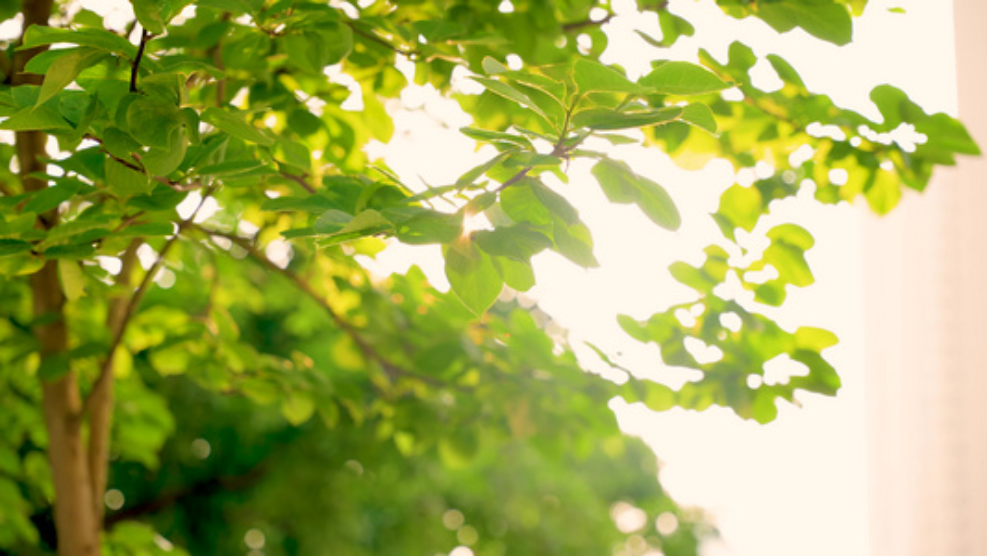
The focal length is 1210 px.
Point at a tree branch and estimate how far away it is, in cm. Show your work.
Position in the image: (104, 386)
Endpoints: (97, 519), (137, 238)
Apparent size = √((137 − 97)² + (519 − 238)²) = 284 px
Actual size ≈ 34.0 cm
Distance = focal length × actual size / apparent size = 1210 × 34.0 / 284 = 144.9 cm
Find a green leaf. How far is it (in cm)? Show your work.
Position in the image: (78, 39)
Endpoints: (24, 34), (136, 47)
Apparent size = √((136 − 24)² + (47 − 34)²) = 113 px
Actual size ≈ 7.1 cm
Distance = focal length × actual size / apparent size = 1210 × 7.1 / 113 = 76.0 cm
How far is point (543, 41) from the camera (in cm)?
113.9
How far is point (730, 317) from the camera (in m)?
1.30
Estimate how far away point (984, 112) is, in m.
1.82
